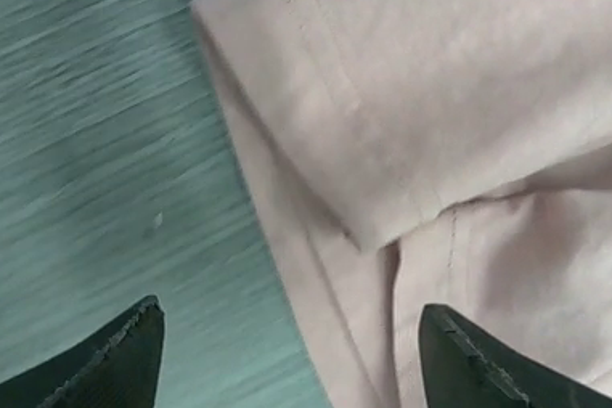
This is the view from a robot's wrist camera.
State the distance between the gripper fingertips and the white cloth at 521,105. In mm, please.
Roughly 89 millimeters.

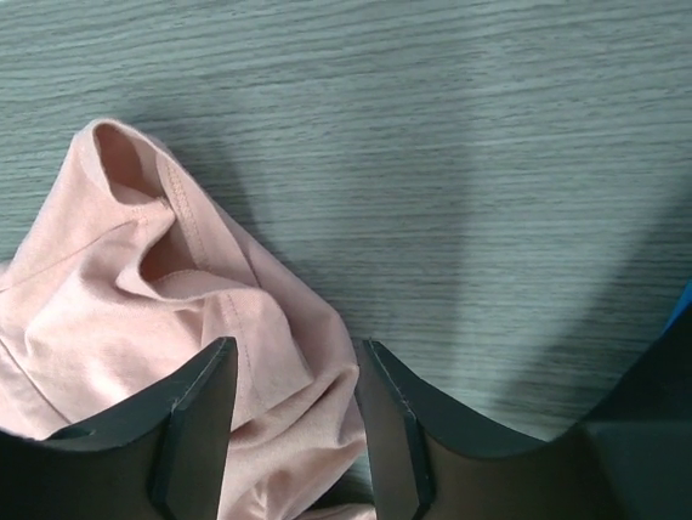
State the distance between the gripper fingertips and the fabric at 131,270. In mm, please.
Roughly 75 millimeters.

